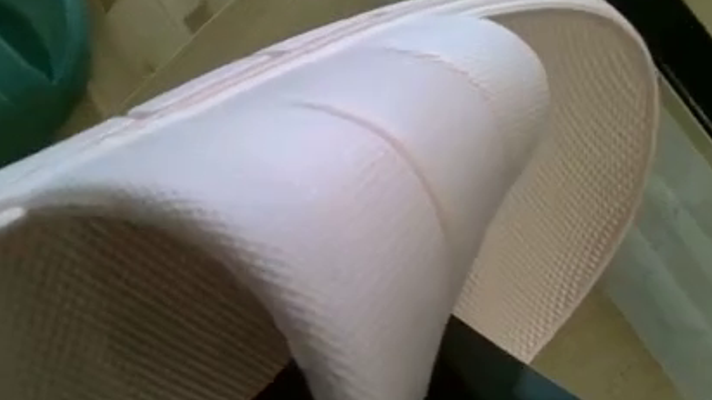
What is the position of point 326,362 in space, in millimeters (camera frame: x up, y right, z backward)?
(-19, -3, -66)

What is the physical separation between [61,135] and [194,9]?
0.13m

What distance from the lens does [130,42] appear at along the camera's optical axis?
371 millimetres

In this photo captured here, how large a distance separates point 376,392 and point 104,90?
369 mm

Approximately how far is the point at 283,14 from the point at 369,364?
6.07 inches

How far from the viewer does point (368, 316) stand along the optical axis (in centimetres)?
7.2

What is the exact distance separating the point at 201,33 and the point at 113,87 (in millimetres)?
204

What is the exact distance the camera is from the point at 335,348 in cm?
6.5

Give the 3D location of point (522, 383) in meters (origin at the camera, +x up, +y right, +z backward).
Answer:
(-0.023, 0.021, -0.070)

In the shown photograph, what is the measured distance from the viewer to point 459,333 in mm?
86

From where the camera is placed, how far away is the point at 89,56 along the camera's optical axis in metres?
0.37

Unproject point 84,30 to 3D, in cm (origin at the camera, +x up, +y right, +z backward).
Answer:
(11.2, -18.0, -36.8)

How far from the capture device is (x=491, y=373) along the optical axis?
0.237 ft

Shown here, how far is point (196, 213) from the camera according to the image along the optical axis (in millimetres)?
69

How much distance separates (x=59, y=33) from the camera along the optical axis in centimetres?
36.3

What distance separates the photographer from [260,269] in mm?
66
